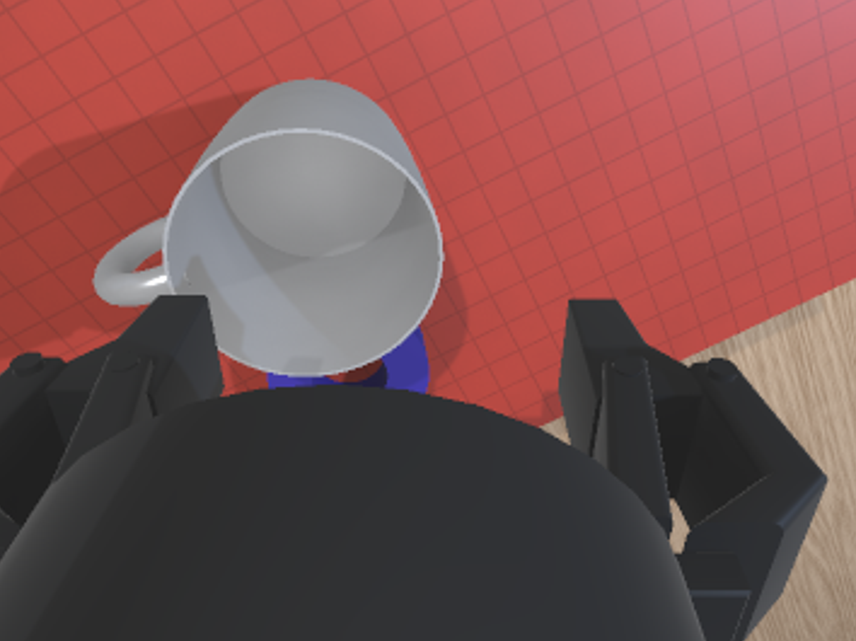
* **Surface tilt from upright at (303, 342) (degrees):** 1 degree
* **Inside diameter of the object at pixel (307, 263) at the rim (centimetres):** 7.6 centimetres
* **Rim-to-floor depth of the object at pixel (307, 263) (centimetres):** 7.8 centimetres
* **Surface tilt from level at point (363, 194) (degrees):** 0 degrees
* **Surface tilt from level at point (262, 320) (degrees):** 89 degrees
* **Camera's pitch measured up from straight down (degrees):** 32 degrees
